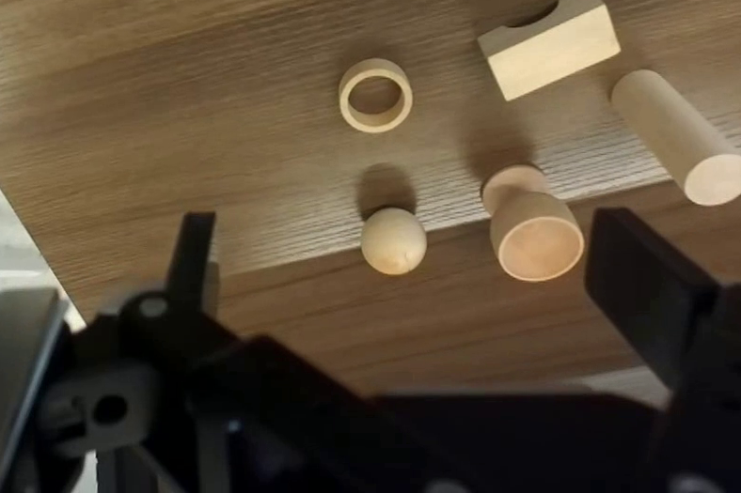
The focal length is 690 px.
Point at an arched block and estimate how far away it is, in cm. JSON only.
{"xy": [551, 45], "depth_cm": 35.3}
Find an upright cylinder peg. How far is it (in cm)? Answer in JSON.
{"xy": [682, 135], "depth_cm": 33.4}
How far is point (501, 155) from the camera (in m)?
0.42
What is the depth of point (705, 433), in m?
0.08
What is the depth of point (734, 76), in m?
0.39
